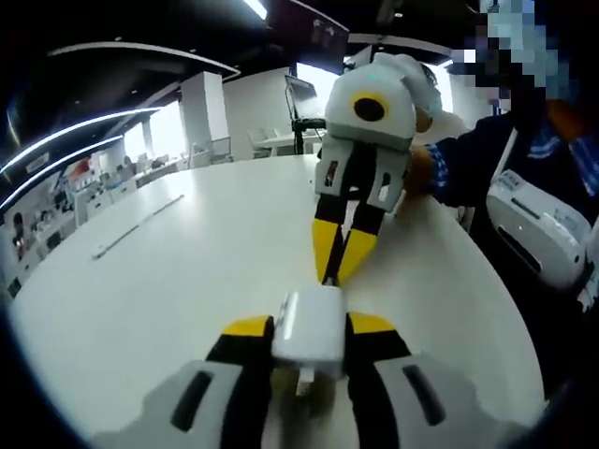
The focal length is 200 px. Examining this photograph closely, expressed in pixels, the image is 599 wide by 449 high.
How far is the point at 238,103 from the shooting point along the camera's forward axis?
176.36 inches

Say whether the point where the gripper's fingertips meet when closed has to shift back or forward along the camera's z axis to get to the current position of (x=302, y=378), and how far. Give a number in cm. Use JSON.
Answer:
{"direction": "back", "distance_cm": 5.9}

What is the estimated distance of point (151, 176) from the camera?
216.3cm

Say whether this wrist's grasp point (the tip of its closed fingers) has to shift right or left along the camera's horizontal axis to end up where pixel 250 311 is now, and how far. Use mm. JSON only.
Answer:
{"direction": "left", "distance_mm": 39}

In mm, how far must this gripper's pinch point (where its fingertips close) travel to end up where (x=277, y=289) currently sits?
38

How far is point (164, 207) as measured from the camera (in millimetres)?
390

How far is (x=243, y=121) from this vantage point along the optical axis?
4677 mm

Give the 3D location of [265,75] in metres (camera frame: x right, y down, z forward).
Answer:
(-1.046, -3.962, 4.114)

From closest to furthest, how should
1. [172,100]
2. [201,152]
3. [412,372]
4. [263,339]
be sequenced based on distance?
[412,372]
[263,339]
[201,152]
[172,100]

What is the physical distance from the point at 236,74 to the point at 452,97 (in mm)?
5706

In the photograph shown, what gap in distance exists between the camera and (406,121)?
0.386ft

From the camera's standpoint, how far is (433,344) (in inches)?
3.55

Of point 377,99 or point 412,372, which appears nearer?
point 412,372

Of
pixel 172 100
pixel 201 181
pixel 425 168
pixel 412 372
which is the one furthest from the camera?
pixel 172 100

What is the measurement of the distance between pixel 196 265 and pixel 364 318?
7.20 inches

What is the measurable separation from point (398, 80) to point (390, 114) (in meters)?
0.030

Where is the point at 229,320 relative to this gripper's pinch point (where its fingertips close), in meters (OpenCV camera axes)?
(-0.054, 0.022, 0.005)

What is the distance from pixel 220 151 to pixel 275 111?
2092mm

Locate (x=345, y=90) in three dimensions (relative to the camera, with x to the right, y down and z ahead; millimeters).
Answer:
(30, -97, 118)

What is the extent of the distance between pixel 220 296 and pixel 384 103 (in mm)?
200

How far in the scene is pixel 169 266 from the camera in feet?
0.631

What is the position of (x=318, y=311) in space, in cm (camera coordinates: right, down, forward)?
(0.7, 4.4, 9.2)

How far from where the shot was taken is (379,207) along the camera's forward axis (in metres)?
0.145

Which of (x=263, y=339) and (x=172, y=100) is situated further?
(x=172, y=100)

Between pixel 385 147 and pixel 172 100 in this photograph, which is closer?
pixel 385 147

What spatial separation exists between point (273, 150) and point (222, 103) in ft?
10.012

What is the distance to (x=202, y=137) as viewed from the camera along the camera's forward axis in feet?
12.489
